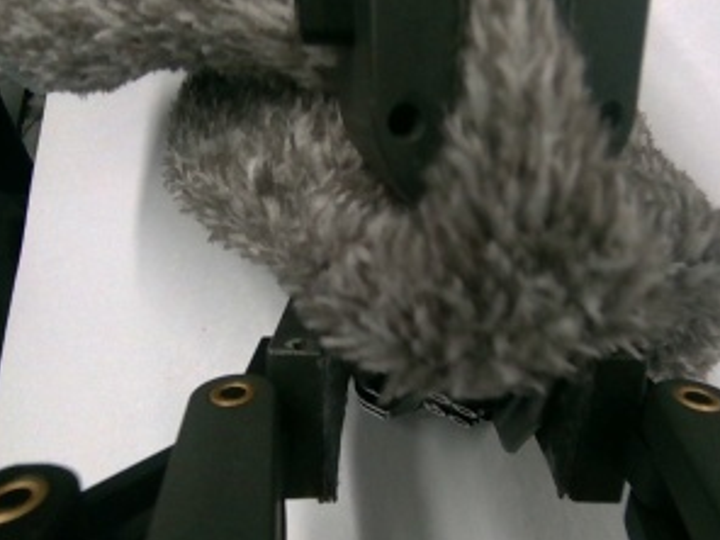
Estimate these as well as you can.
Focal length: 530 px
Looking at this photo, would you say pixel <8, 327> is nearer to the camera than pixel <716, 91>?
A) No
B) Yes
B
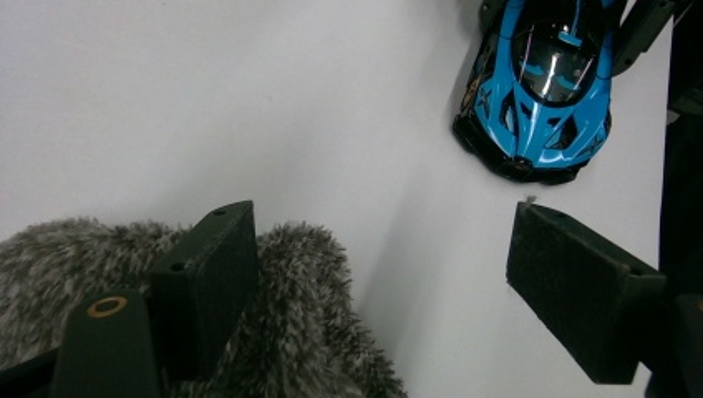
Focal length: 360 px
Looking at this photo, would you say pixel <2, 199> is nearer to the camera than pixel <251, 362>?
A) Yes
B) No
B
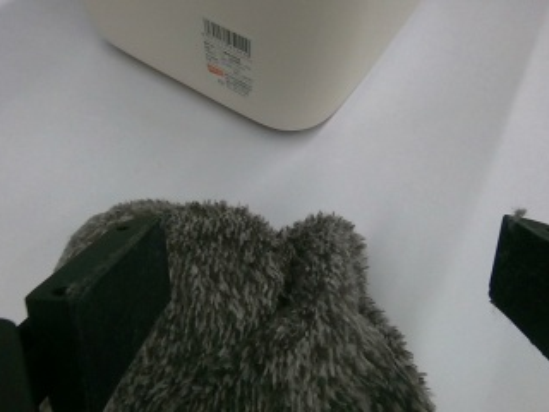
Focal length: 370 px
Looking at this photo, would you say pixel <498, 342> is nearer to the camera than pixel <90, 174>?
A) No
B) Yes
B
